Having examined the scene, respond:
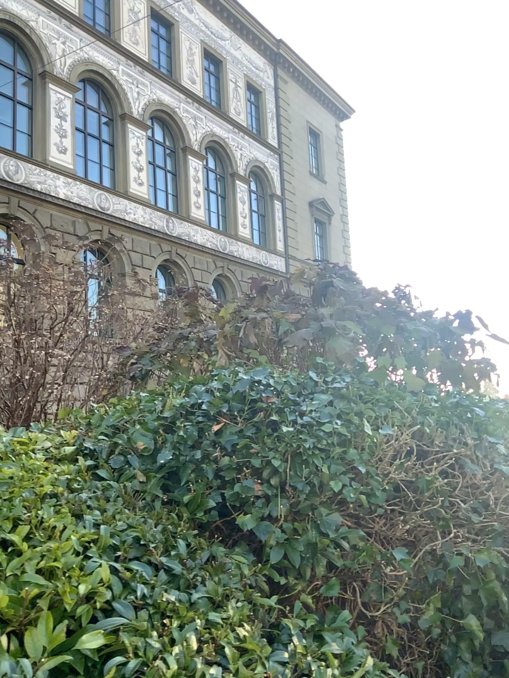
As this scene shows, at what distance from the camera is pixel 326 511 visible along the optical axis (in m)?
1.82

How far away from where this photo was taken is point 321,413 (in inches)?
78.6

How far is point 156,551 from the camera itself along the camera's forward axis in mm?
1495

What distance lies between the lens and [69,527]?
141cm

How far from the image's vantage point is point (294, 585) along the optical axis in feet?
5.42

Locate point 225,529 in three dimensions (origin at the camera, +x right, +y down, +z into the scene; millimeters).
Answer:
(-88, 623, 1766)

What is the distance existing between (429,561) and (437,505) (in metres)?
0.21

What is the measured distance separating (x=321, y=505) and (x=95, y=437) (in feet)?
2.64

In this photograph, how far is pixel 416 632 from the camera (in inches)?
74.4

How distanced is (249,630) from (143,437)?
78 centimetres

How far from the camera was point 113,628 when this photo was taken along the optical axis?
3.87 ft

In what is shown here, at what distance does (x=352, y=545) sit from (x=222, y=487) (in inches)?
18.1

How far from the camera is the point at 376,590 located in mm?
1896

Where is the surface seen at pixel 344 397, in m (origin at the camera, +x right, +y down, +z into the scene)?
(0.36, 0.26, 2.23)

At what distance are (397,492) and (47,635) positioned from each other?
1.36 m

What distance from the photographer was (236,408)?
201cm

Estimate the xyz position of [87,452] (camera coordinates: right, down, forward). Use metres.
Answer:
(-0.56, 0.41, 1.90)
